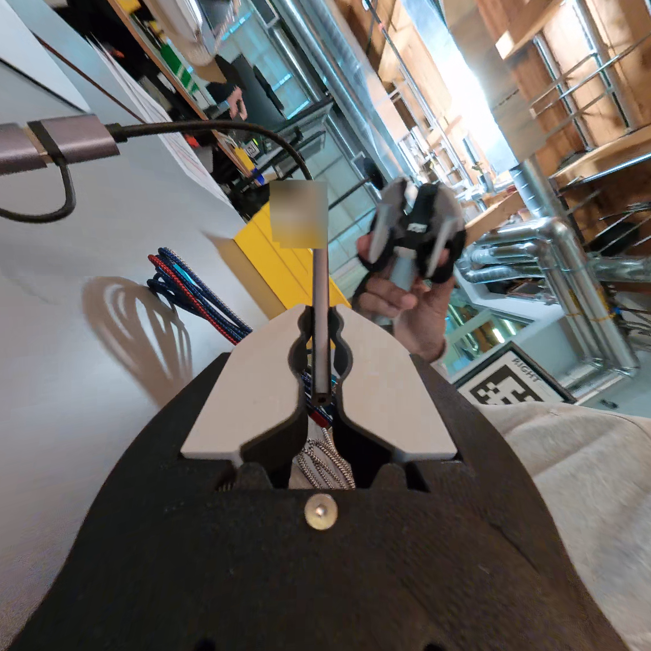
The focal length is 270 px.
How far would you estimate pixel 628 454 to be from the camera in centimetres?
29.9

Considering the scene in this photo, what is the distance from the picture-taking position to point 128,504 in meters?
0.054

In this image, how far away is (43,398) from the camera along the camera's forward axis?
10.1cm

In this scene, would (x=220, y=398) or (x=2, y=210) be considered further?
(x=2, y=210)

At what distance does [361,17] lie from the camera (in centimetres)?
417.5

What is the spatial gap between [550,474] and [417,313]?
242mm

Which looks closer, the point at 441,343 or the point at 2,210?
the point at 2,210

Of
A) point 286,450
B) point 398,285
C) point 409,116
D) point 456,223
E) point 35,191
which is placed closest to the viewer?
point 286,450

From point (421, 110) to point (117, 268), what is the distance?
558.9cm

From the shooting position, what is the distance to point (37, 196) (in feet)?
0.519

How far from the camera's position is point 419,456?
6.3 centimetres

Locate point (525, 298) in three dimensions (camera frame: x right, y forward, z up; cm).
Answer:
(263.1, 358.9, 35.9)

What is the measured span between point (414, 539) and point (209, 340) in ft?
0.693

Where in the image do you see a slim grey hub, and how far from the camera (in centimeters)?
(321, 317), 12.4 centimeters

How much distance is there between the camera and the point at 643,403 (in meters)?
2.371

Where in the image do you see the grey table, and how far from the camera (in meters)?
(53,352), 0.114 meters

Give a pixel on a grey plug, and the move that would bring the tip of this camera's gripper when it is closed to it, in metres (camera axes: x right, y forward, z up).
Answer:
(70, 146), offset (-0.094, -0.042, 0.058)

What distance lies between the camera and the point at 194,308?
194 millimetres

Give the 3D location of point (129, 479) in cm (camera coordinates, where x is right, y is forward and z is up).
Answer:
(-4.2, 5.9, -3.3)

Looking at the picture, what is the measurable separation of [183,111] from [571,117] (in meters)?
3.194
